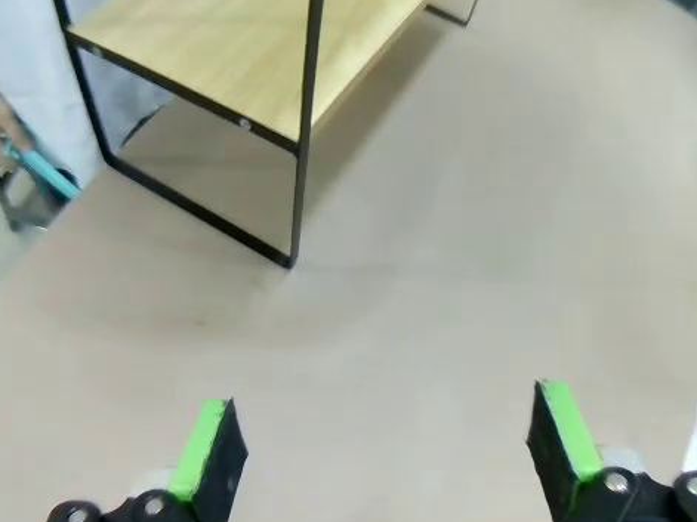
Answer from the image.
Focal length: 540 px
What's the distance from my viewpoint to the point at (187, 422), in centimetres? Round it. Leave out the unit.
37
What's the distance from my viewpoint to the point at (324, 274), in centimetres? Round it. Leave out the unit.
44
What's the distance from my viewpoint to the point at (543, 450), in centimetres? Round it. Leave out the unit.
12
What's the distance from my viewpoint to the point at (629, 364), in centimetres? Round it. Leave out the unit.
43
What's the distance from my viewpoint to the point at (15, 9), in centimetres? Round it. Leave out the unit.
43
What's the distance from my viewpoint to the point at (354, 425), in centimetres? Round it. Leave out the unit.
39
